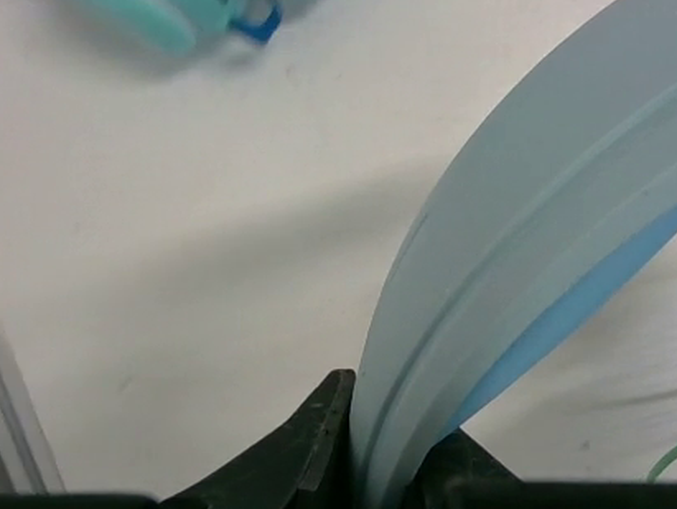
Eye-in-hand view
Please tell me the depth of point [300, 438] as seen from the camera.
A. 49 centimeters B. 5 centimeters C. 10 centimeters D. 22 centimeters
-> C
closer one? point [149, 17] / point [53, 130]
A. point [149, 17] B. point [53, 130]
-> A
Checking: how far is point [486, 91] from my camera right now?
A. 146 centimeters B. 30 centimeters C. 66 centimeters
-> B
